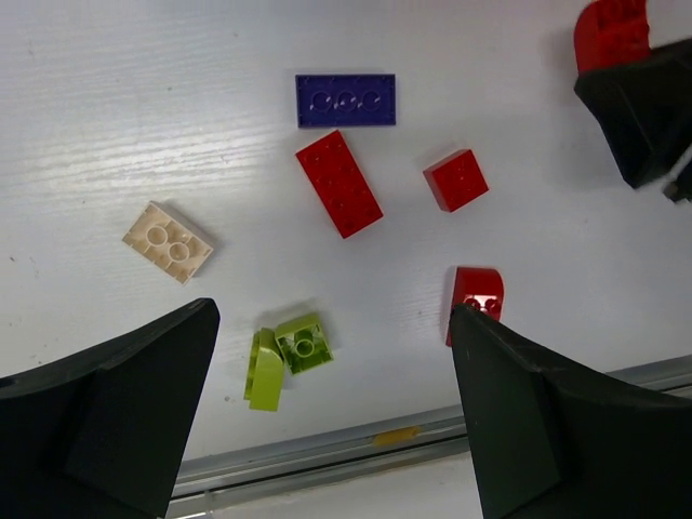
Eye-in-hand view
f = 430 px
The lateral move that lines the hand up with the red lego at (x=328, y=162) is 0.006 m left.
Measured at the fingertips, my distance to the dark blue lego at (x=342, y=100) is 0.171 m.
The separation between the fingertips and the lime green lego at (x=301, y=340) measures 0.146 m.
To be in line with the beige lego at (x=159, y=237), the fingertips should slide 0.110 m left.
Looking down the gripper's axis, the fingertips are behind the beige lego at (x=159, y=237) by 0.096 m.
